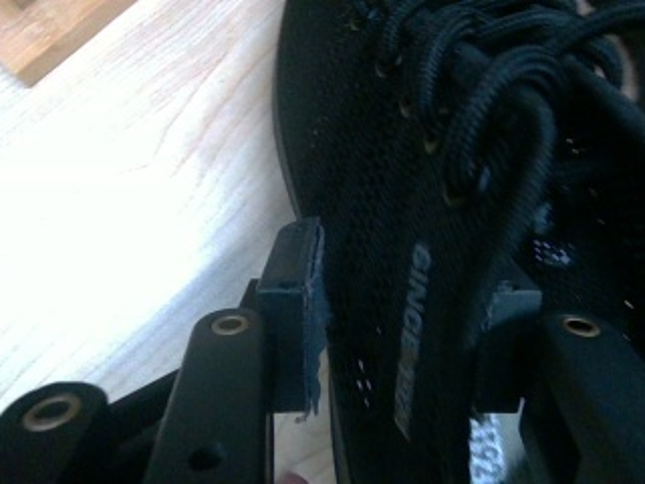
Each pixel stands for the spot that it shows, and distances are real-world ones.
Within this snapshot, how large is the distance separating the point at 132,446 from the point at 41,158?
16.0 centimetres

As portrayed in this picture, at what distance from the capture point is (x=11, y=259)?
0.178 meters

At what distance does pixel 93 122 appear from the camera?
186mm

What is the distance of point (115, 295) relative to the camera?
174 millimetres

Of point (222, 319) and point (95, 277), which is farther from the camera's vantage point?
point (95, 277)

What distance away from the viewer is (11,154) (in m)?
0.185

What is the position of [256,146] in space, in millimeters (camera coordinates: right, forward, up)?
(-27, 182, 40)

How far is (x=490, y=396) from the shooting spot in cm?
7.9

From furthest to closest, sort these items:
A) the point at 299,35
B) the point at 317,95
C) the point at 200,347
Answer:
the point at 299,35, the point at 317,95, the point at 200,347

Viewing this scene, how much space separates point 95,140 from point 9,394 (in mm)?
104

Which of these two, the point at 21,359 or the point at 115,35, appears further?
the point at 115,35

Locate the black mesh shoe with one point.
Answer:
(476, 202)

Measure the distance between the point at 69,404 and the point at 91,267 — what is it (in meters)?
0.129

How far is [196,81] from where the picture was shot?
188 millimetres

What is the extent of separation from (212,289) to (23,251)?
0.078 metres

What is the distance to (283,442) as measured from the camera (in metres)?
0.161

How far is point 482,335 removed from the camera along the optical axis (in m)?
0.075

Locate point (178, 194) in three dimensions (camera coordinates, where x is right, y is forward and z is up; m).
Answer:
(-0.058, 0.180, 0.019)
